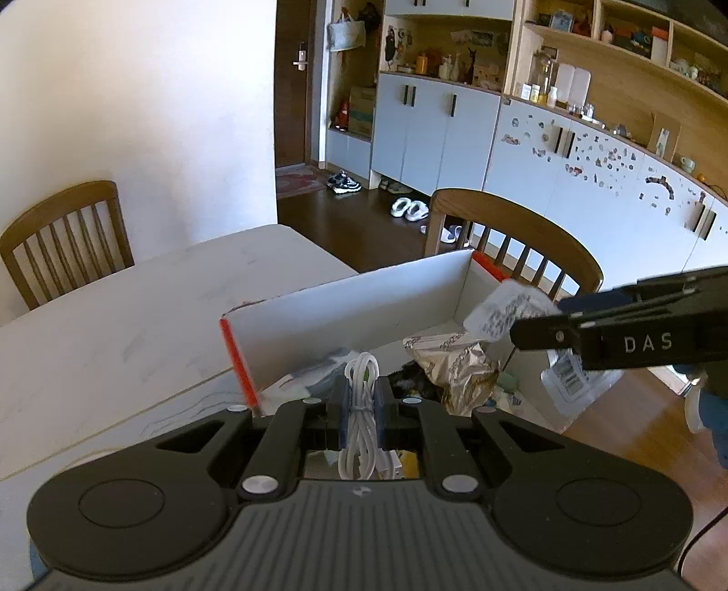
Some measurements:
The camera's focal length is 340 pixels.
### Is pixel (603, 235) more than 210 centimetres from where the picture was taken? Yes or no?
no

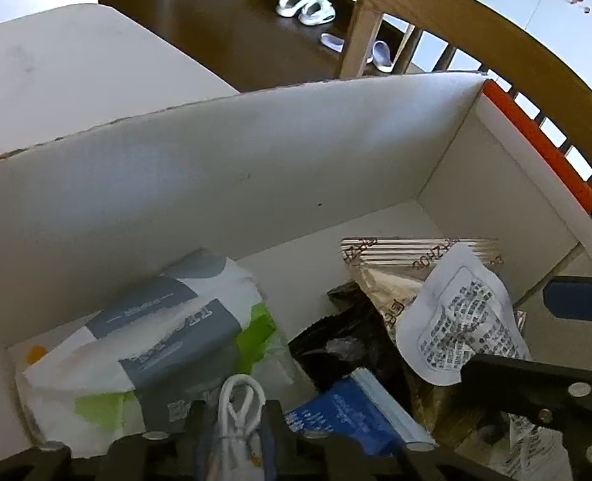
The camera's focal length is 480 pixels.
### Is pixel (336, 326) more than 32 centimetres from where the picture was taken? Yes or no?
no

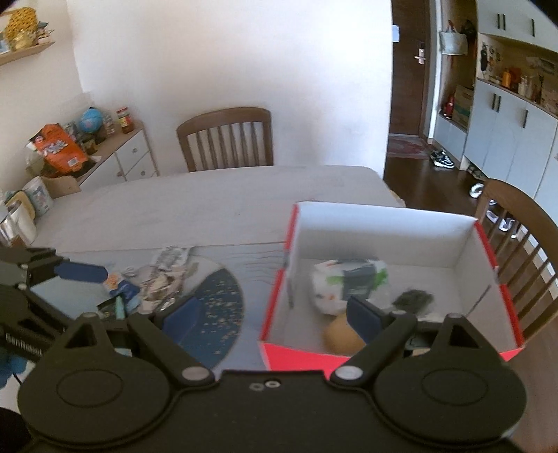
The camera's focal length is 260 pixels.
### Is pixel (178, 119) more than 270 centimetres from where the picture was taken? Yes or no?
no

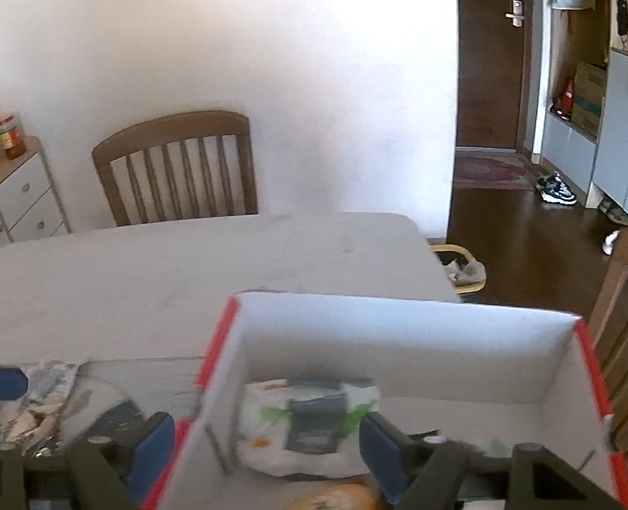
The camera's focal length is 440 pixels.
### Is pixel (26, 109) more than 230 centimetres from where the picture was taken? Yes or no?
no

